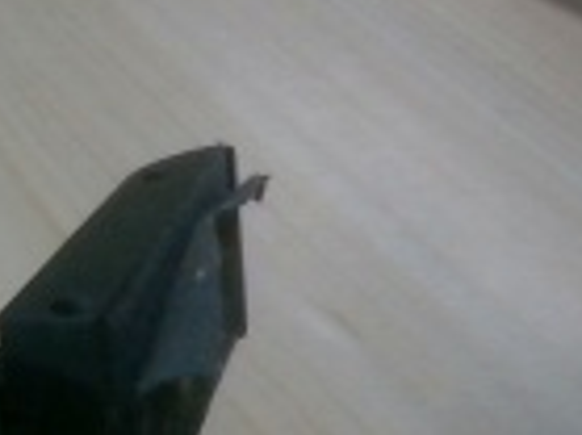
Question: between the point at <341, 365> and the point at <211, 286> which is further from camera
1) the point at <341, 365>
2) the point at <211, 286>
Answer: 1)

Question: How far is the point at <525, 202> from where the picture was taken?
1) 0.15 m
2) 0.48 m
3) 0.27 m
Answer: 1)

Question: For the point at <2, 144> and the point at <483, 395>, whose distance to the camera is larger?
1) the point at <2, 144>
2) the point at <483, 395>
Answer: 1)

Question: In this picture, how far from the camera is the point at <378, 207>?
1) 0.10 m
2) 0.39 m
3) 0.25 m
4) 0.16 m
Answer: 4)

